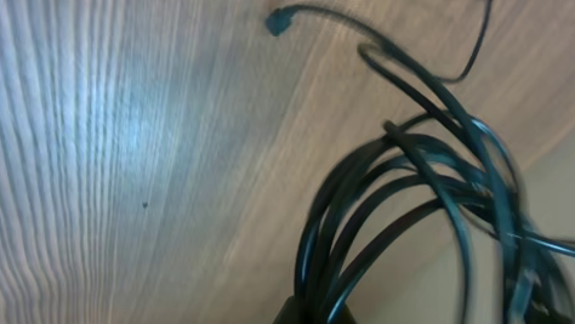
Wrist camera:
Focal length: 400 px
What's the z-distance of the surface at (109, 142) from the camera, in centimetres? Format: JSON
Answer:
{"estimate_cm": 29.8}
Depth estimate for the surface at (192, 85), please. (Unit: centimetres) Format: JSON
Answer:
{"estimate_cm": 27.9}
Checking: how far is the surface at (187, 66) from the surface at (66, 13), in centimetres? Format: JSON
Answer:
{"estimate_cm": 7.1}
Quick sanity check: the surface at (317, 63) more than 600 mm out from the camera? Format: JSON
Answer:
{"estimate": false}
